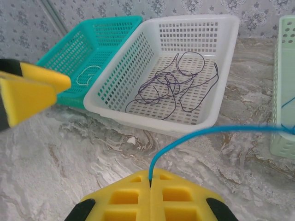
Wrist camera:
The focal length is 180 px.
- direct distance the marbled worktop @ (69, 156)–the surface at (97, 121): 10.8cm.
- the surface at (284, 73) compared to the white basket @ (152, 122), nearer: The white basket @ (152, 122).
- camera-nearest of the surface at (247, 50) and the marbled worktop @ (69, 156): The marbled worktop @ (69, 156).
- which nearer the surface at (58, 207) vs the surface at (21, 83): The surface at (21, 83).
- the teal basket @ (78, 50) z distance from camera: 64.0cm.
